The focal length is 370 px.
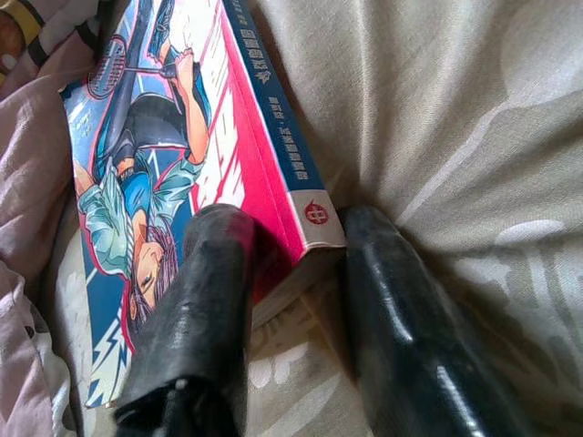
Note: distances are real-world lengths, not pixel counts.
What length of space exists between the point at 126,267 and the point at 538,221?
0.545 feet

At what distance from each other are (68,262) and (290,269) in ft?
0.720

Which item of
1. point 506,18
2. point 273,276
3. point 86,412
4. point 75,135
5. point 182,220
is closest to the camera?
point 506,18

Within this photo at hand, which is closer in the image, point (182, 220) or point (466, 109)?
point (466, 109)

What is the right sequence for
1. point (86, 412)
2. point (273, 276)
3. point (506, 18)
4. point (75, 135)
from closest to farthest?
point (506, 18) < point (273, 276) < point (86, 412) < point (75, 135)

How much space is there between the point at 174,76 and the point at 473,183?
13.7 cm

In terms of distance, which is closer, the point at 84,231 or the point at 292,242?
the point at 292,242

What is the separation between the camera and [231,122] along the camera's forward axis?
123 mm

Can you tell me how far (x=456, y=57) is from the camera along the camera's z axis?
0.077 meters

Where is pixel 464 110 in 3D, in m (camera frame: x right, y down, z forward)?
(0.038, -0.023, 0.077)

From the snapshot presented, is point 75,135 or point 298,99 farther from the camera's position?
point 75,135

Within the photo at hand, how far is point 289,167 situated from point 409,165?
0.030 m

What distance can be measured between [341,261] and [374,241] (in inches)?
0.45

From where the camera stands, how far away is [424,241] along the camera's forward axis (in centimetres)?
8.1

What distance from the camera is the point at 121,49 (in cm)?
21.3

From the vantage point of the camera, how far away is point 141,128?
0.177 metres

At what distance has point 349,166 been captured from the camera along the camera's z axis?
0.092m

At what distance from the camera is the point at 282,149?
0.318 feet

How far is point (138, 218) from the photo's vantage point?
0.568ft

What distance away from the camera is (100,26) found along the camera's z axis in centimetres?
25.0

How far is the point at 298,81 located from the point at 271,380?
8.4 centimetres

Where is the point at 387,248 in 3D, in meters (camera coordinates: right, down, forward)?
(0.023, 0.007, 0.080)

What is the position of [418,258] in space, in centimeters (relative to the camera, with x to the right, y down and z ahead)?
(3.0, 1.0, 8.1)
